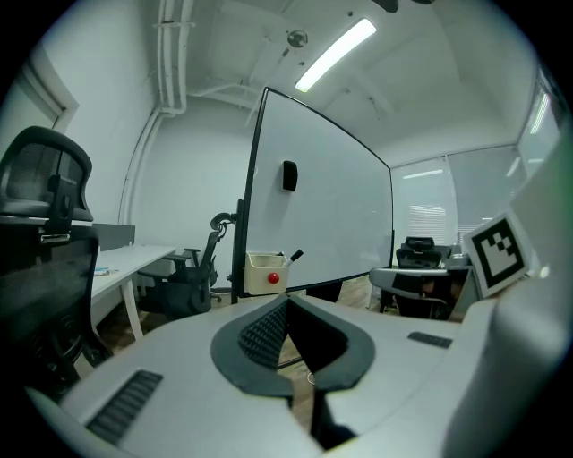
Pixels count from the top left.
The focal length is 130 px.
* **point x=243, y=132 range from camera:** 205 cm.
* **depth order point x=179, y=122 vs point x=328, y=258 - farther:** Point x=179, y=122.
* **measured depth of point x=336, y=166:** 63 cm.
* **point x=273, y=281 z distance from camera:** 35 cm.
* **point x=278, y=345/point x=235, y=237 closer to camera:** Point x=278, y=345.
* **line length point x=235, y=237 to point x=328, y=258:** 41 cm.
